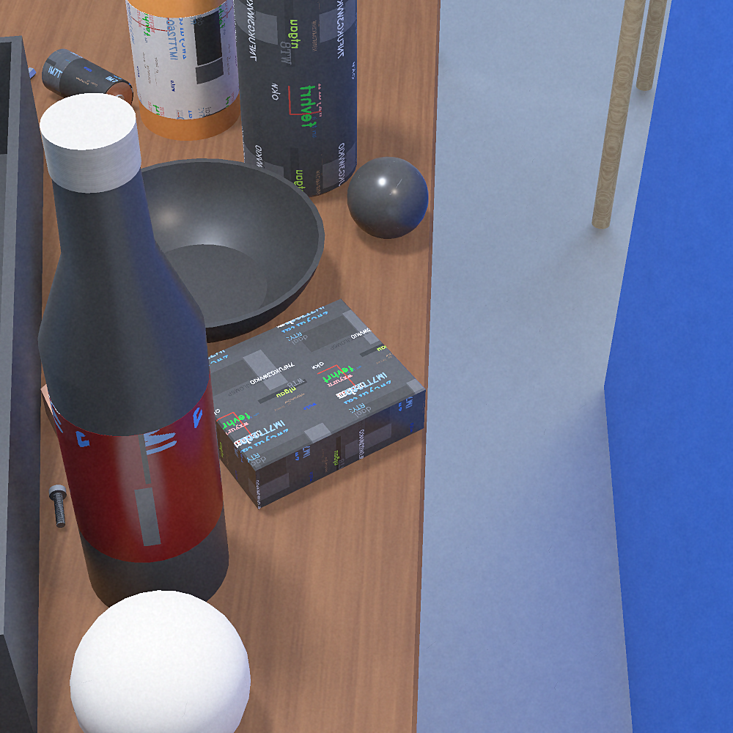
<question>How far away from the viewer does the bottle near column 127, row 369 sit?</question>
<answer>50.3 centimeters</answer>
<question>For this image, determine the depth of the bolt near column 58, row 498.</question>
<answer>64.3 centimeters</answer>
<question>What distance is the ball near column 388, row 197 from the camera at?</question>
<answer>74.4 centimeters</answer>
